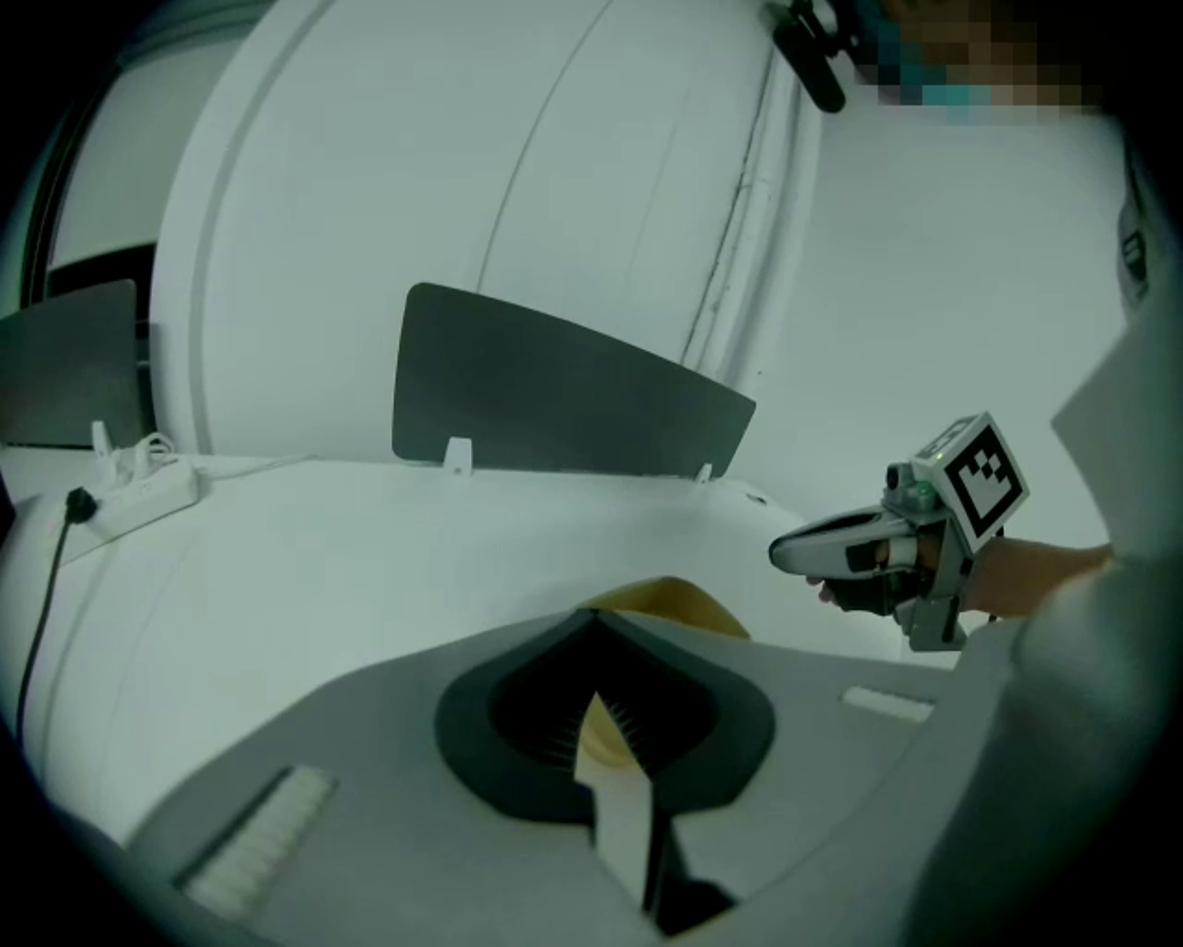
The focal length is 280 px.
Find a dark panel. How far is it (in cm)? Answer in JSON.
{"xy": [557, 398], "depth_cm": 42.1}
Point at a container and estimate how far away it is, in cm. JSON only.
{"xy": [670, 602], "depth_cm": 25.7}
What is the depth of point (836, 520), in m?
0.178
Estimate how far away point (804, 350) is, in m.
0.681
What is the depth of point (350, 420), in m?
0.368
